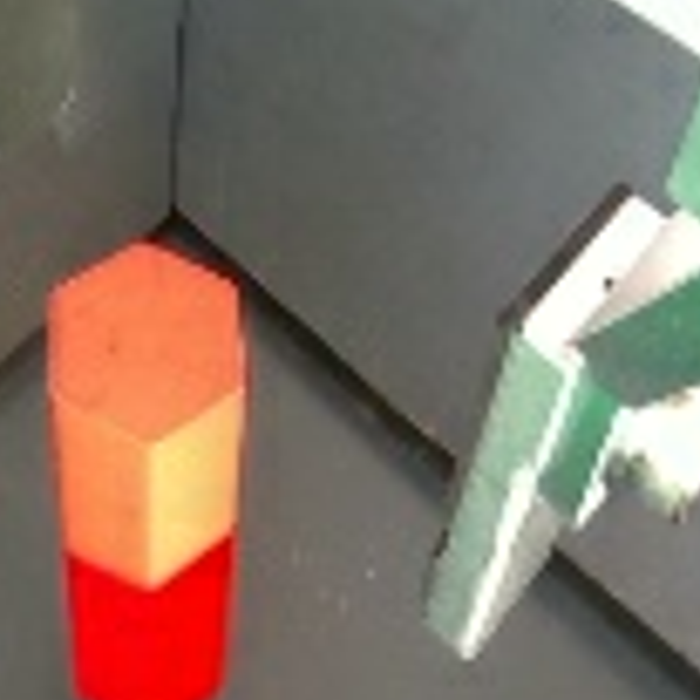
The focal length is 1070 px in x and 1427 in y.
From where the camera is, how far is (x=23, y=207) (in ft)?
1.204

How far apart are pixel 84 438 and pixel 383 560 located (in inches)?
5.38

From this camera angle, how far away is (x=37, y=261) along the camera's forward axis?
0.370m

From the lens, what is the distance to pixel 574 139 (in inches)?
14.14

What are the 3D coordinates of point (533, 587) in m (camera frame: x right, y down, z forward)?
(0.058, 0.058, 0.352)

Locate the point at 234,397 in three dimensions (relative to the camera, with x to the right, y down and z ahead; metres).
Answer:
(-0.027, 0.008, 0.244)

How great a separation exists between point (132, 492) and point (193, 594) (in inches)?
1.62

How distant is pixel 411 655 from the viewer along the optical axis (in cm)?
33.1

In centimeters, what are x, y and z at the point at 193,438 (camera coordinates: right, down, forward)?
(-3.5, 1.5, 24.0)

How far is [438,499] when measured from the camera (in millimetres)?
366

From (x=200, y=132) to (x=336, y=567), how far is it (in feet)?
0.463

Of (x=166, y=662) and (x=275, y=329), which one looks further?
(x=275, y=329)

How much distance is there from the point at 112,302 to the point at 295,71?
0.160 m

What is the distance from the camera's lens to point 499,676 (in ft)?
1.090

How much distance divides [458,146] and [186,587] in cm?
15.7

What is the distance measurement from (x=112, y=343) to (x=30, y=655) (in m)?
0.104

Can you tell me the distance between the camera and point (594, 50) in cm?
35.8

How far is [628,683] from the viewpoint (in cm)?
33.8

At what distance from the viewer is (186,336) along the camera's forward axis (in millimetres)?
250
